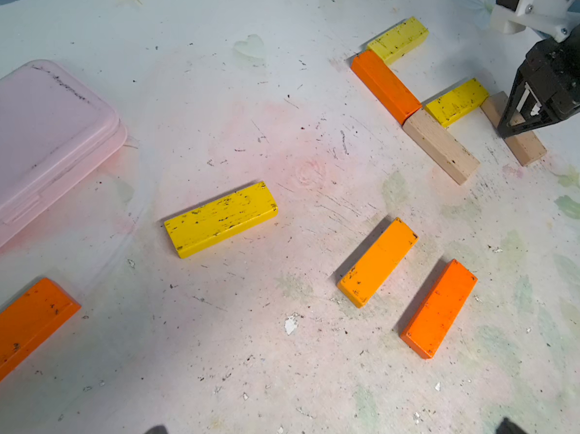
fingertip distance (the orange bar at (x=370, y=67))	35.3 cm
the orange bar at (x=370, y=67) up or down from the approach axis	up
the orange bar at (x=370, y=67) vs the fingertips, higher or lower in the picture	higher
